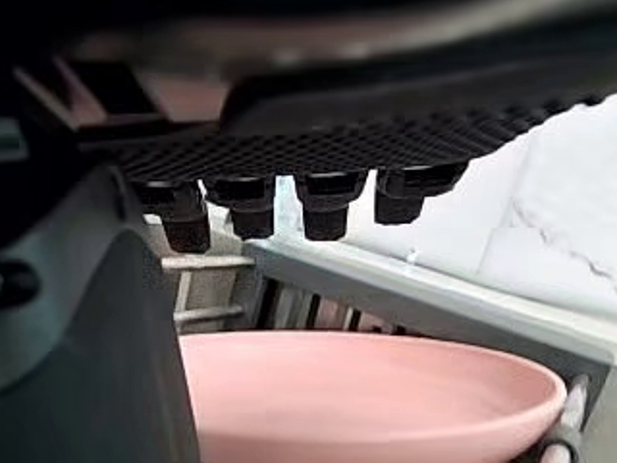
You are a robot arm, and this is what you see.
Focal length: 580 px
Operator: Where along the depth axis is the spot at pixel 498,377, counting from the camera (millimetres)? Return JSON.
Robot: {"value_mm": 248}
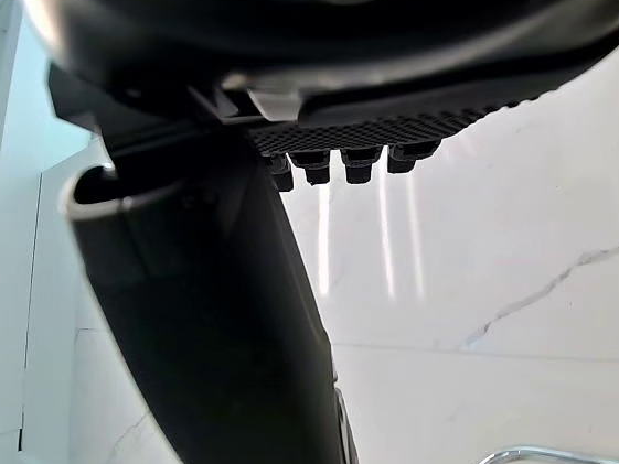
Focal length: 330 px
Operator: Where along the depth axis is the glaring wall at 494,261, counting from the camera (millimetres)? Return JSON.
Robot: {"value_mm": 600}
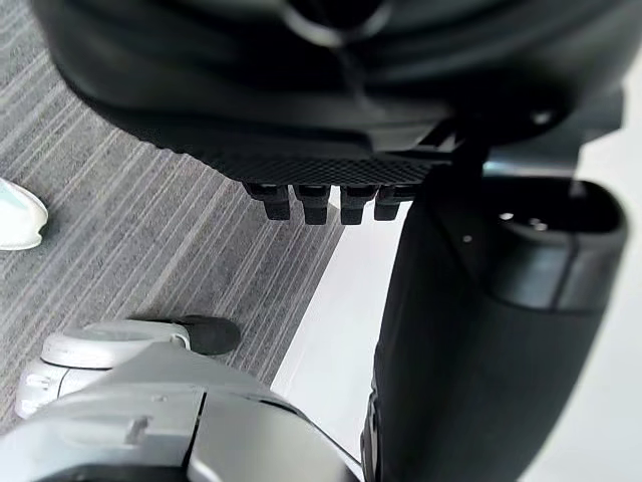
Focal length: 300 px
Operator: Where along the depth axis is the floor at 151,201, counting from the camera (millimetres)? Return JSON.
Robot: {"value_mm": 583}
